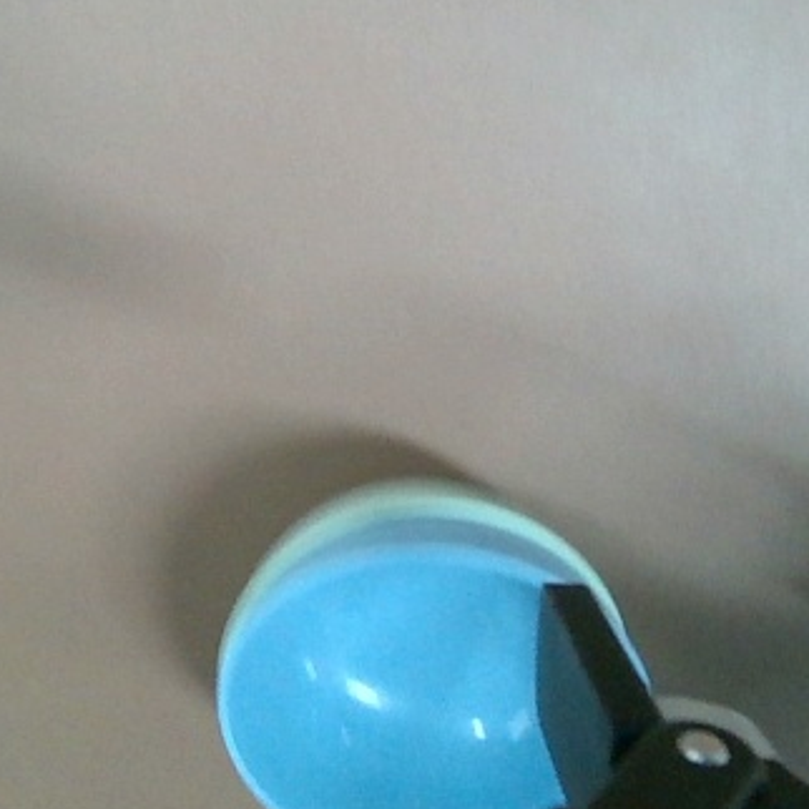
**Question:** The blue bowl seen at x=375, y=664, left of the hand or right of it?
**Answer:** right

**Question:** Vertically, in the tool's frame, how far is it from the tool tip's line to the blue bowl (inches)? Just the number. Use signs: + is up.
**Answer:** -3.7

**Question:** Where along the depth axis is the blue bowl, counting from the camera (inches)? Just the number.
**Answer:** 13.6

